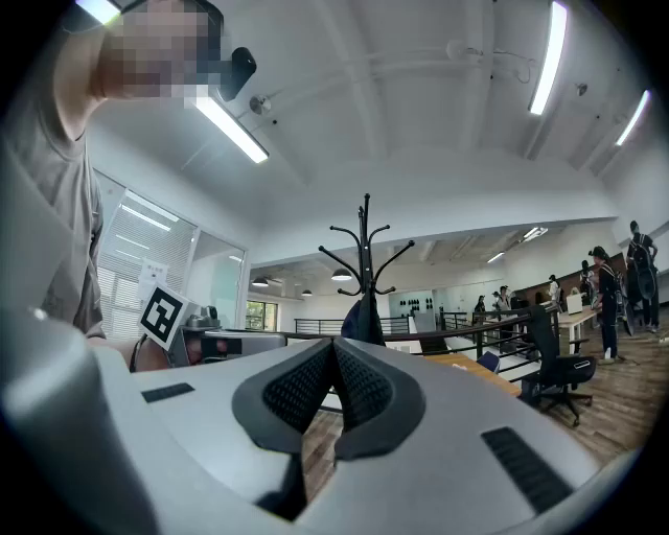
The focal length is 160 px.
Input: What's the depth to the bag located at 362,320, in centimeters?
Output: 48.1 cm.
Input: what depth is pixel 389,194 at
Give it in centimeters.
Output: 213.0 cm.
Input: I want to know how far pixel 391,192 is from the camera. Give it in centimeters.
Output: 212.7 cm.
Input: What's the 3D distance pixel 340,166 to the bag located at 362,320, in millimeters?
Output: 2741 mm.
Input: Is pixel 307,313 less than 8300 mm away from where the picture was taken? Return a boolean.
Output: True
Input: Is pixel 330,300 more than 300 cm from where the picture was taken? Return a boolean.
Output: True
